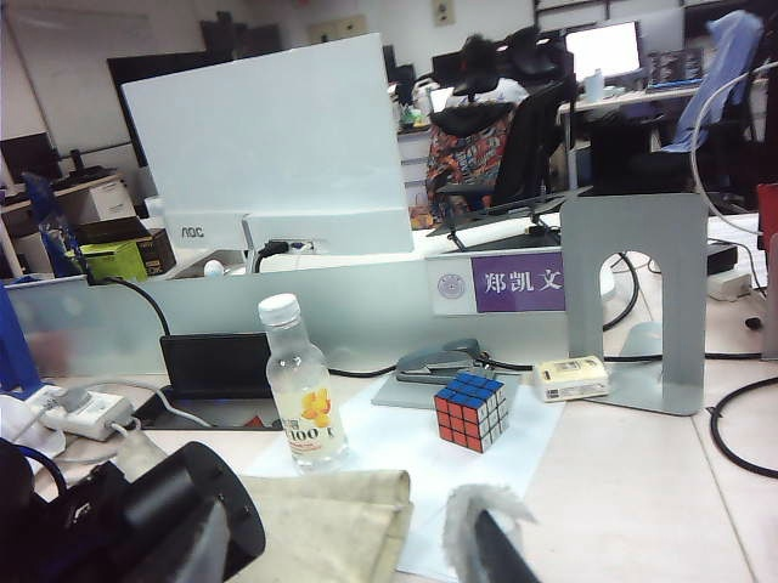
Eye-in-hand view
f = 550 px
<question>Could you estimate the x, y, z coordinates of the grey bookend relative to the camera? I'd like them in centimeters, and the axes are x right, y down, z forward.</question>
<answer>(37.8, 2.4, 86.5)</answer>
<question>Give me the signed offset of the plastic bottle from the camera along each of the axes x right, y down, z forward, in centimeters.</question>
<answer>(-9.9, 11.9, 58.1)</answer>
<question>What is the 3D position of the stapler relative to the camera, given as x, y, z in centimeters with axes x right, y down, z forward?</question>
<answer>(5.6, 9.7, 73.6)</answer>
